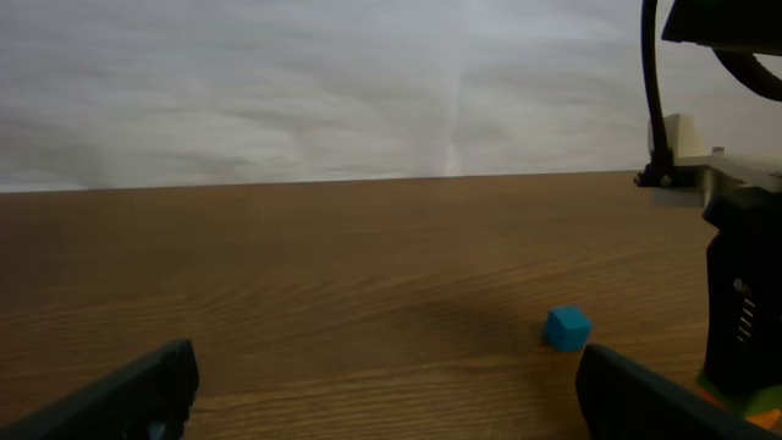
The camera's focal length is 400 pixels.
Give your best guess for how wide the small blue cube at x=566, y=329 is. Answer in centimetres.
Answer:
About 4.0 cm across.
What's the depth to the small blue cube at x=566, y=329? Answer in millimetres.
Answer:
That's 334 mm.
